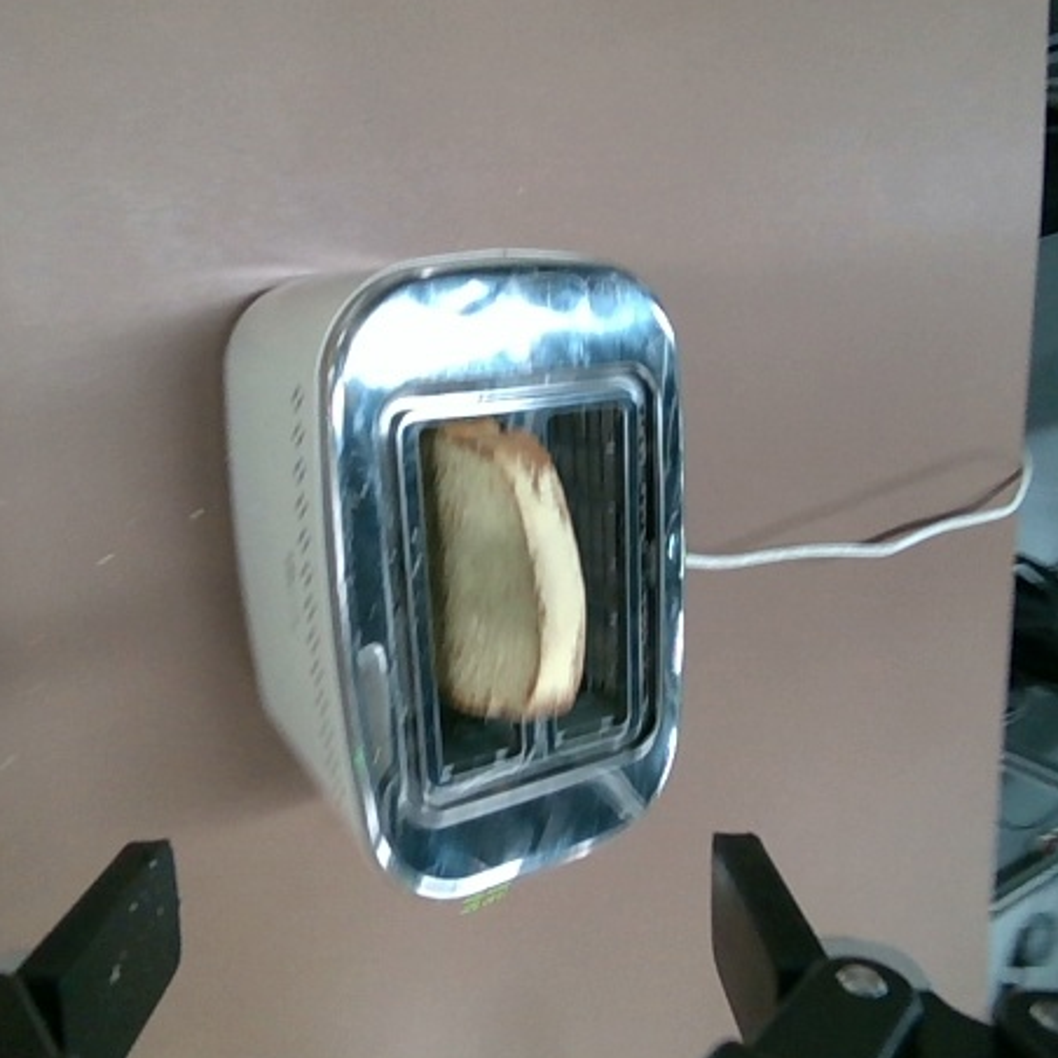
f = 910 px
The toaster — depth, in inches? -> 11.8 inches
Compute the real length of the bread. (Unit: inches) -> 4.1 inches
